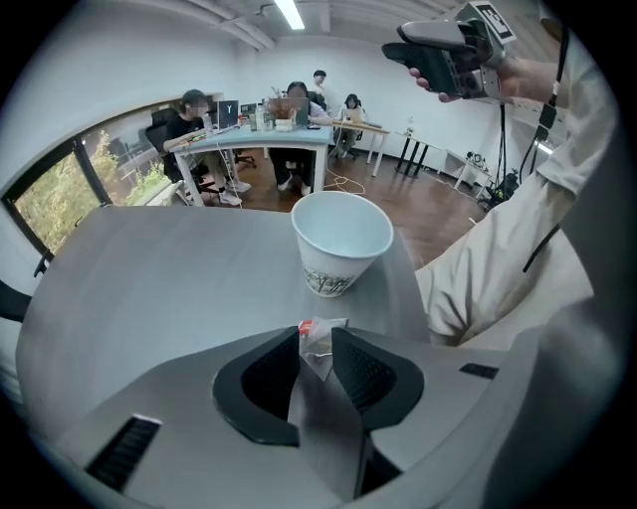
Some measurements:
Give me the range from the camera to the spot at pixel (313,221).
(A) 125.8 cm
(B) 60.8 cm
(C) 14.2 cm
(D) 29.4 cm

(C) 14.2 cm

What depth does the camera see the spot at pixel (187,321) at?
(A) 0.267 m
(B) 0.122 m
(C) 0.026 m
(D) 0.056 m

(B) 0.122 m

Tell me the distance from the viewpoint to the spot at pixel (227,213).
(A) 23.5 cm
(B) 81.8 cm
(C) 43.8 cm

(A) 23.5 cm

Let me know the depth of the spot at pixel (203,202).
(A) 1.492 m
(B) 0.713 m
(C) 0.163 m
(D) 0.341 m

(A) 1.492 m

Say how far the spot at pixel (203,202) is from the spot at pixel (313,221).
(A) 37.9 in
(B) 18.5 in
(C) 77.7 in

(C) 77.7 in

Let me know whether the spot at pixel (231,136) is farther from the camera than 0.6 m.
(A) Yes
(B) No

(A) Yes

